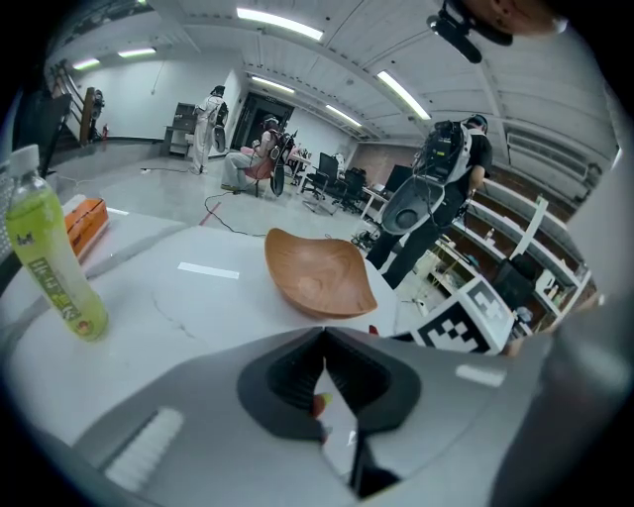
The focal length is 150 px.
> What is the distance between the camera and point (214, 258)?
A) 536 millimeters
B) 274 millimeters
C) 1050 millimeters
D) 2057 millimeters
B
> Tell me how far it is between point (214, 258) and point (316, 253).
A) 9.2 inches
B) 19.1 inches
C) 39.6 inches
A
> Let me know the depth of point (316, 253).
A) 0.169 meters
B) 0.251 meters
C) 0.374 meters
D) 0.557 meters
C
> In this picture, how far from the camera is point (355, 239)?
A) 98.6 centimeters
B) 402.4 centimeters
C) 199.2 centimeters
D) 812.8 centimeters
C
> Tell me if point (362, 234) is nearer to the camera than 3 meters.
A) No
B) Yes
B
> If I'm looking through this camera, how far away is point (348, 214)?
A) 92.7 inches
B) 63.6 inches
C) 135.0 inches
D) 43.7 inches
C
